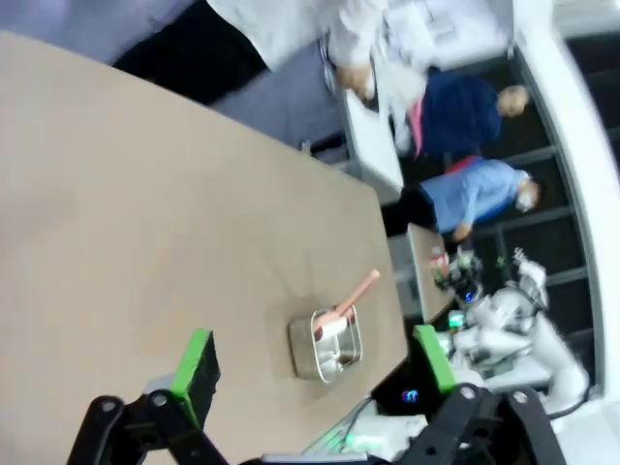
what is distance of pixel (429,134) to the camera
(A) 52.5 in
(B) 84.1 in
B
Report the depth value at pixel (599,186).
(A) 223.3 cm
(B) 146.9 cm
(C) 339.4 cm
C
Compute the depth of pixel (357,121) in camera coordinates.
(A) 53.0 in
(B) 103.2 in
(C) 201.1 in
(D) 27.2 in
A
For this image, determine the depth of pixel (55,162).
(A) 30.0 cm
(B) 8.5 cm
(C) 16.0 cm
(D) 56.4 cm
A
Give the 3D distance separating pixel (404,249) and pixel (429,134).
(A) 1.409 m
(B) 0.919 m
B
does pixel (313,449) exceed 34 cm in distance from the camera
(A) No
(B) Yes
B
